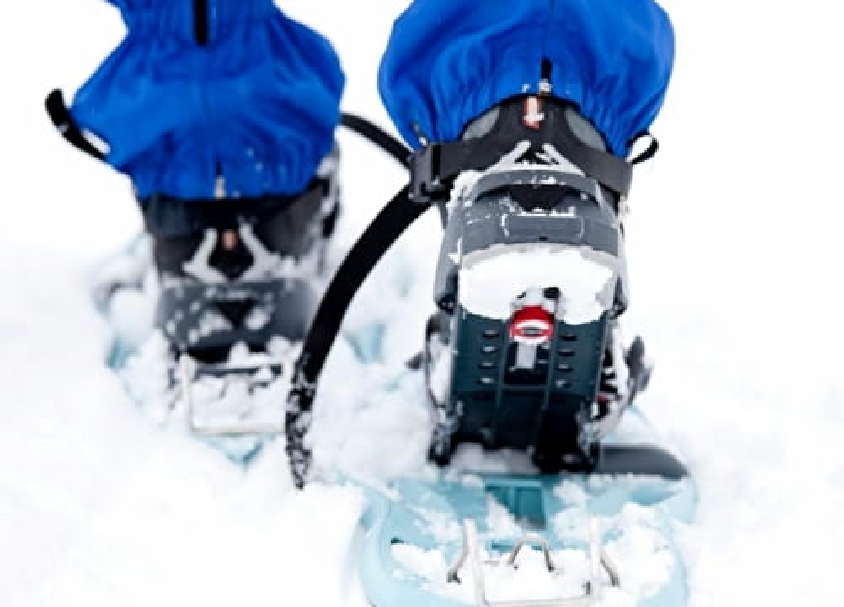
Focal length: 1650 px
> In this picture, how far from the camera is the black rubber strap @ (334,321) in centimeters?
105.1 centimetres
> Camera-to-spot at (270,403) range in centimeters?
117.7 centimetres
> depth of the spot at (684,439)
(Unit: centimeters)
114.8 centimetres
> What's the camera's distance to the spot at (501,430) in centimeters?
109.6 centimetres
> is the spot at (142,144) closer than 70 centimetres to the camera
no
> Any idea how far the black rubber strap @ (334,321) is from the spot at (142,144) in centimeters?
24.0 centimetres
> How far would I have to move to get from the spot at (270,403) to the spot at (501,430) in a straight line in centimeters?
18.1 centimetres
